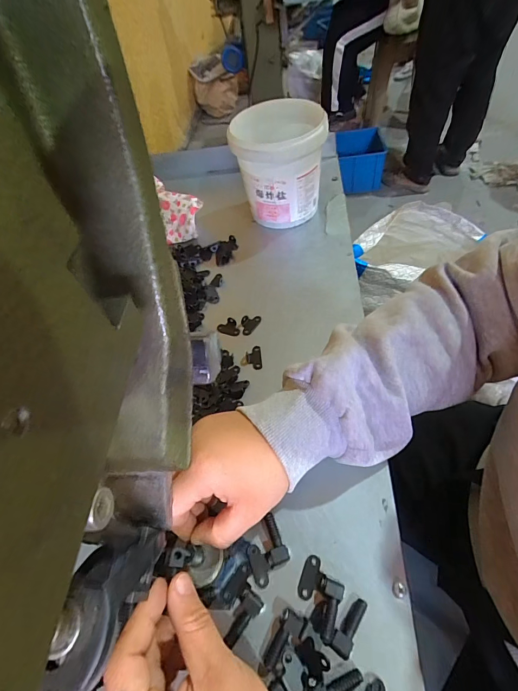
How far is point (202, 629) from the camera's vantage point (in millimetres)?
195

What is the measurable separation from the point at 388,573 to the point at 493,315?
0.211 m

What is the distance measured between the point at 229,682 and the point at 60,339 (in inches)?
8.07

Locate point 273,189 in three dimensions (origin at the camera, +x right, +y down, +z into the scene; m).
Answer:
(0.019, -0.202, 0.447)

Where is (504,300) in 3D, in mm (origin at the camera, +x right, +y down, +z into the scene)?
(186, -34, 262)

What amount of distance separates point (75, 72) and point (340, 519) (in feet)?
1.014

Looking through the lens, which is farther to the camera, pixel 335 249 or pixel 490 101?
pixel 490 101

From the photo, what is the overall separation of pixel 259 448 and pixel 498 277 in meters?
0.223

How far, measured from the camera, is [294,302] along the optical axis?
0.420m

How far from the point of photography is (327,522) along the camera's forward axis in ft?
0.920

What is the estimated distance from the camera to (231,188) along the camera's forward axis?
1.925 ft

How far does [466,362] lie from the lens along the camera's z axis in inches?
10.95

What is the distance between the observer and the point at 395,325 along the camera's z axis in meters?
0.282

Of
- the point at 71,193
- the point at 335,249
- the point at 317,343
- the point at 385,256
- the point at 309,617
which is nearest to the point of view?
the point at 71,193

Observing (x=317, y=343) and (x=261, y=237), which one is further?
(x=261, y=237)

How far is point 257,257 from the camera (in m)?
0.475

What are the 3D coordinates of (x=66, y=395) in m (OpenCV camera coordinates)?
(-0.043, 0.011, 0.077)

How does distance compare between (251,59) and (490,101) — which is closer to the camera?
(490,101)

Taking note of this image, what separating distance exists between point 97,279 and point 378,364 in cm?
21.7

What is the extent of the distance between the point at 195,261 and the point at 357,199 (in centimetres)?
166.2

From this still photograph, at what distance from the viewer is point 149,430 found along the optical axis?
14.6cm

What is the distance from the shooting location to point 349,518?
28.0 centimetres

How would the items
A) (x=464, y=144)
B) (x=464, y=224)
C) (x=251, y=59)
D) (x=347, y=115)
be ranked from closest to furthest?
(x=464, y=224), (x=464, y=144), (x=251, y=59), (x=347, y=115)
